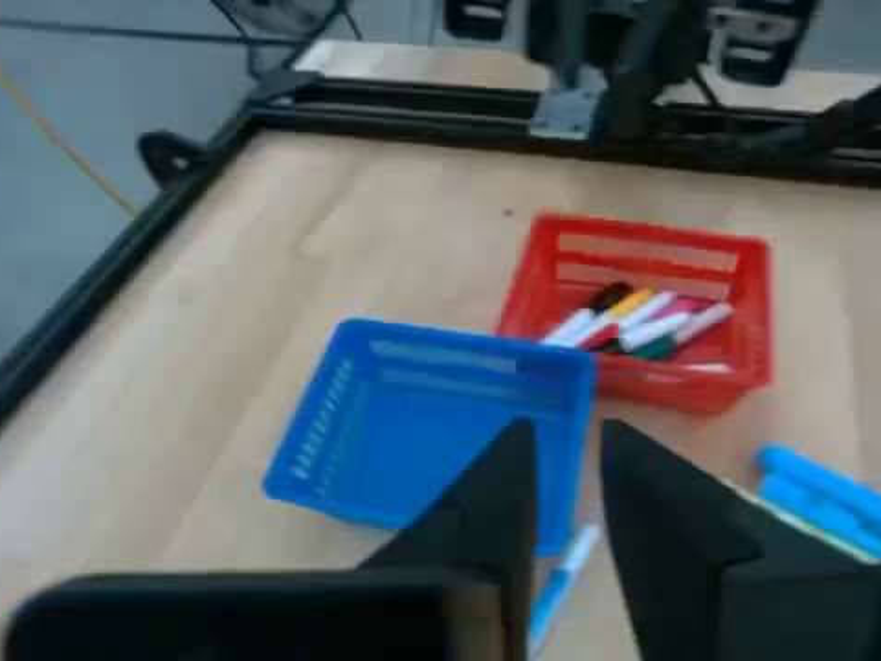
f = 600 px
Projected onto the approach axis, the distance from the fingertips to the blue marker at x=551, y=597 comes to 148 millimeters.
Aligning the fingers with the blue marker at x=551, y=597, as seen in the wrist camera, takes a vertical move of 179 millimeters down.
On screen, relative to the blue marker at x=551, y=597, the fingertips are higher.
